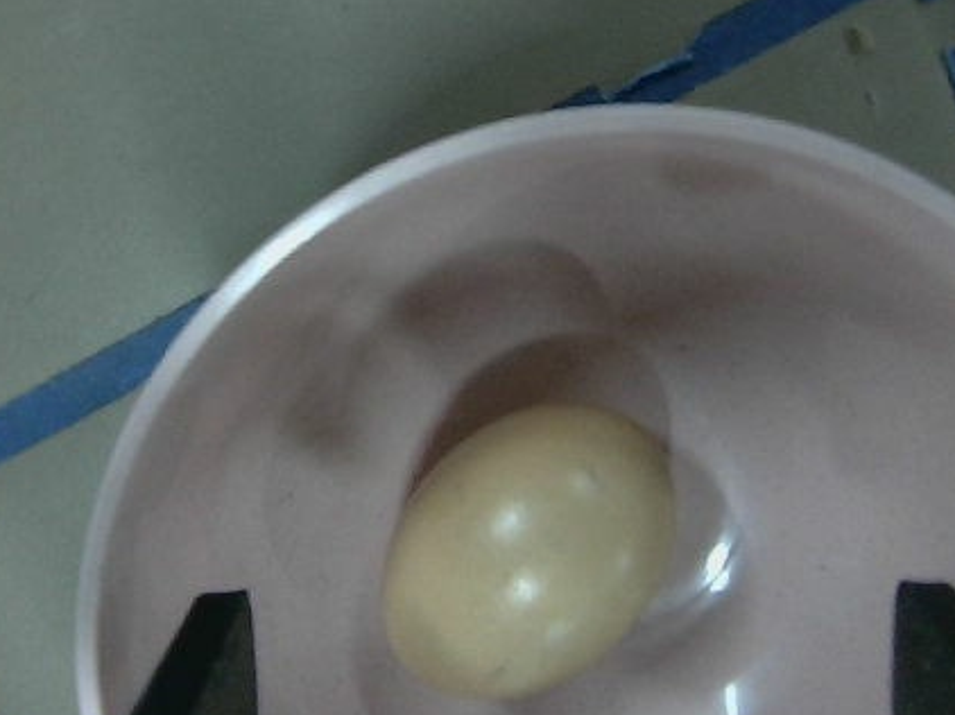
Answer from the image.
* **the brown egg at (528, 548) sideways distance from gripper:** Left: 5mm
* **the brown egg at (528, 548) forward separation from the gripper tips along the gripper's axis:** 14mm
